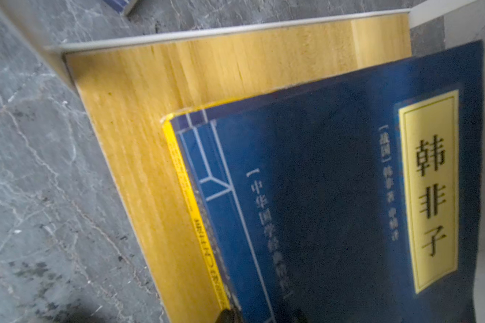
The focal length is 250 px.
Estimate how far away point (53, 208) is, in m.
0.112
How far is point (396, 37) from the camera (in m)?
0.161
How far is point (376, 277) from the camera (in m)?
0.114
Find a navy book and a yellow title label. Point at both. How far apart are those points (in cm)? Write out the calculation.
Navy book: pixel (330, 172), depth ≈ 9.5 cm
Yellow title label: pixel (430, 117), depth ≈ 10.8 cm
Gap in the image plane ≈ 5.3 cm
Depth gap = 10.8 - 9.5 = 1.3 cm
Straight-line distance = √(gap in the image plane² + depth gap²) = √(5.3² + 1.3²) = 5.5 cm
